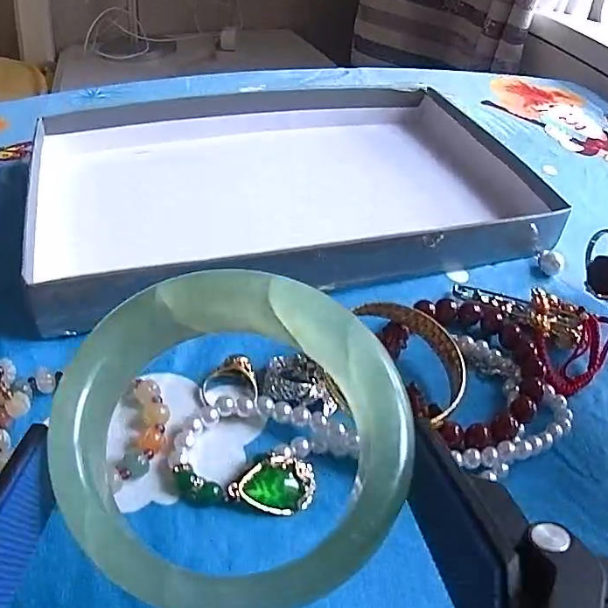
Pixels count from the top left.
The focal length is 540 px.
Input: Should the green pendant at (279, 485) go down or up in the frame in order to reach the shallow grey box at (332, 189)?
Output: up
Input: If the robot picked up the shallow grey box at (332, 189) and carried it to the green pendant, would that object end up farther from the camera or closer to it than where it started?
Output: closer
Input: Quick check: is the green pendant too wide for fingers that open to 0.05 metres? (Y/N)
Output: N
